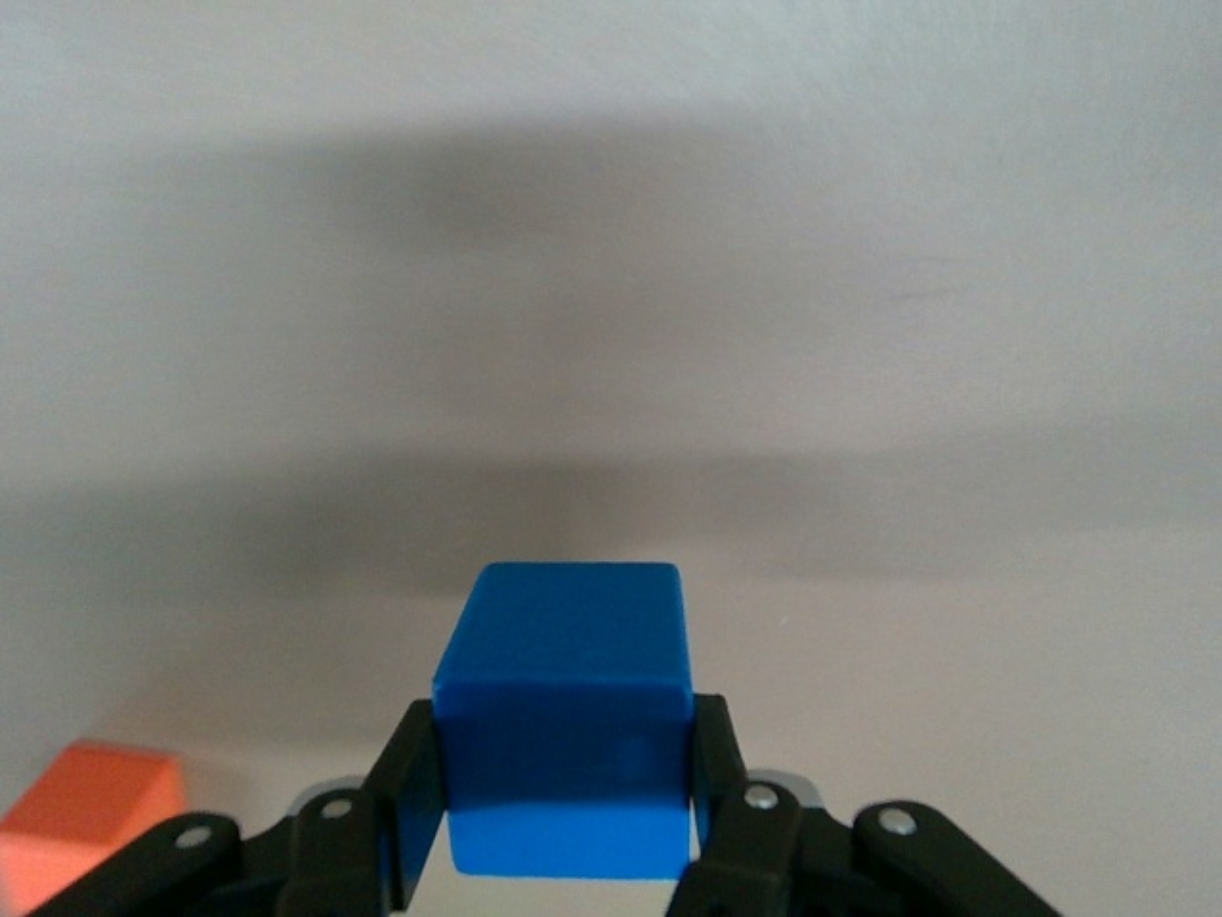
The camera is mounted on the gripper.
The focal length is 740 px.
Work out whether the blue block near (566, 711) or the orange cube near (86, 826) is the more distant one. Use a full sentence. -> Of the blue block near (566, 711) and the orange cube near (86, 826), the more distant from the viewpoint is the orange cube.
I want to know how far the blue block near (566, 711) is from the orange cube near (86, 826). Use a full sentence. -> The real-world distance between the blue block near (566, 711) and the orange cube near (86, 826) is approximately 29.0 cm.
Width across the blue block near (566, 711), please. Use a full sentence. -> To grasp the blue block near (566, 711), the gripper must open about 4.9 cm.
